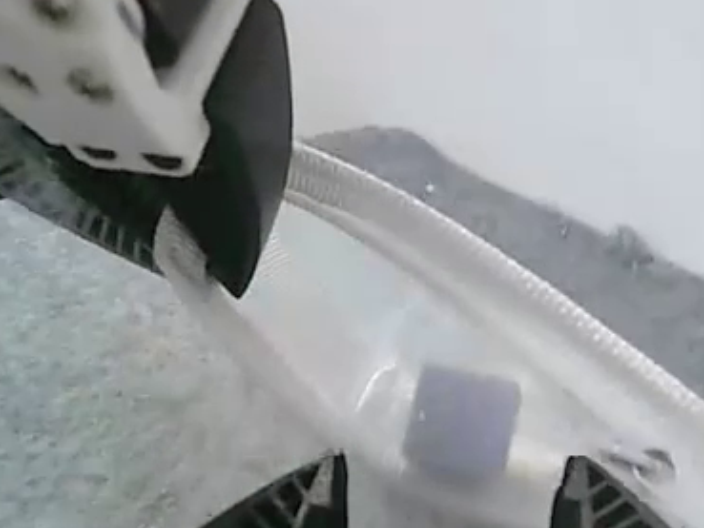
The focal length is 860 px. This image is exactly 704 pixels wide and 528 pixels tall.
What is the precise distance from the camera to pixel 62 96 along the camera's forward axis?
4.20 inches

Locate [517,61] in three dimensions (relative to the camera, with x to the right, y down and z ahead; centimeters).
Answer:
(9.7, -11.8, 50.5)

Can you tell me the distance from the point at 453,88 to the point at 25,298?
0.943ft

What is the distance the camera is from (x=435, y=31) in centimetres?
55.1

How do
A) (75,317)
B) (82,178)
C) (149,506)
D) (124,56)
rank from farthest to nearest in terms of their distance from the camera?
(75,317), (149,506), (82,178), (124,56)

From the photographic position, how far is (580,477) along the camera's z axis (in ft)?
0.377

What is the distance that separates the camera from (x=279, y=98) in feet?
0.449

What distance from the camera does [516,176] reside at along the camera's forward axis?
52.8 centimetres

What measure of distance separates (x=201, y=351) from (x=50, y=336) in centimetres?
6.7

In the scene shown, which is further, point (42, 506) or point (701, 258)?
point (701, 258)

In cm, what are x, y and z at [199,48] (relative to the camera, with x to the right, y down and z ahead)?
(-1.9, -2.7, 11.3)

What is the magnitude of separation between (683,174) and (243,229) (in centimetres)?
34.6

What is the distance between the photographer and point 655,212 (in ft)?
1.481

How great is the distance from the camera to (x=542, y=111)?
49.9 cm

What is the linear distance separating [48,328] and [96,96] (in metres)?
0.310

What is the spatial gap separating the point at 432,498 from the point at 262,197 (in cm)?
18.9

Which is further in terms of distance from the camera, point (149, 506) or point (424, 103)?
point (424, 103)

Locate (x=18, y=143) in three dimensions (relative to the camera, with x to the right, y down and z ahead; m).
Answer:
(-0.049, -0.018, 0.133)

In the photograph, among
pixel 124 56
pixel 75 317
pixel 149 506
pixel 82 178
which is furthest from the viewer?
pixel 75 317

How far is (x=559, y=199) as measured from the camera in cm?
50.2

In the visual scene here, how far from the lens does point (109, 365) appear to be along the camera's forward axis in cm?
37.1

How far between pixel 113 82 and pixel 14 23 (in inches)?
0.45

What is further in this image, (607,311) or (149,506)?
(607,311)
